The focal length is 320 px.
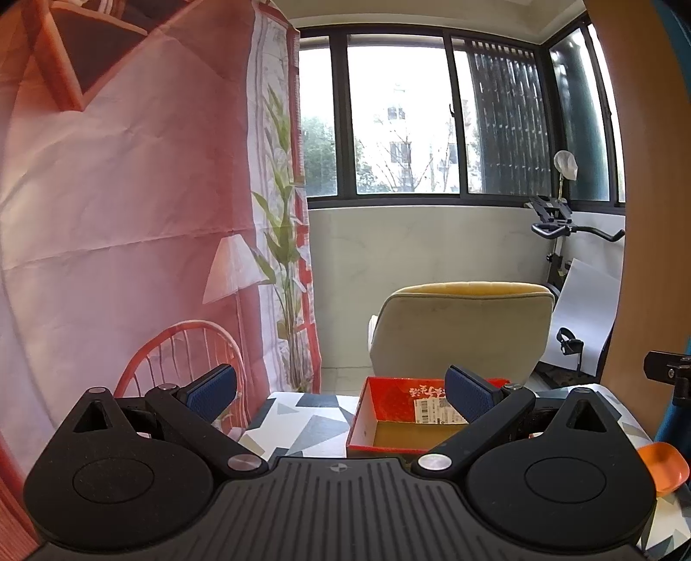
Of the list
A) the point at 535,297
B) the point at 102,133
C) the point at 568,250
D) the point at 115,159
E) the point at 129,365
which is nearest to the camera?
the point at 102,133

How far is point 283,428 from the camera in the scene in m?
0.691

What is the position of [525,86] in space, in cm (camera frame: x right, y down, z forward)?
(134.5, -148.6, 167.8)

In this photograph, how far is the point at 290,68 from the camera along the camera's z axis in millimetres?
893

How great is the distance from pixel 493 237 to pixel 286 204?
142.5cm

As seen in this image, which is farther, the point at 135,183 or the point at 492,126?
the point at 492,126

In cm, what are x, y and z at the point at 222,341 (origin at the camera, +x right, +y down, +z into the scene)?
(-23.6, 10.1, 62.1)

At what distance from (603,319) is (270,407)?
145.7cm

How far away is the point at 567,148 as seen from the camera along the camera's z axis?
1.625m

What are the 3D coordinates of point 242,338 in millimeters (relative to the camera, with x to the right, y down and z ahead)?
(-217, 103, 699)

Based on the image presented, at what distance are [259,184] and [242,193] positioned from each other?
9.5 centimetres

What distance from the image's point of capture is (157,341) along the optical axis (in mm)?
439

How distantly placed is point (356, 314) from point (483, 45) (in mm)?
2149

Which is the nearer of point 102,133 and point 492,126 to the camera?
point 102,133

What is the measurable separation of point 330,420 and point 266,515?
724mm

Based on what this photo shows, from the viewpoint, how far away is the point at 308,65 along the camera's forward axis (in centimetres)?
175.1

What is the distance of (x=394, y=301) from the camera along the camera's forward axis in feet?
2.223

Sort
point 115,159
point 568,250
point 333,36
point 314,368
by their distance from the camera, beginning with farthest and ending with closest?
point 333,36
point 568,250
point 314,368
point 115,159

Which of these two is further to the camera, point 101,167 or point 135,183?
point 135,183

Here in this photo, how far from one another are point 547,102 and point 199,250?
2.396m

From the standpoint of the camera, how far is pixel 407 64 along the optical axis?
1.705 m

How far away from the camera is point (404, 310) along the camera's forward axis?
26.75 inches

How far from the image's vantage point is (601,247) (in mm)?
1274
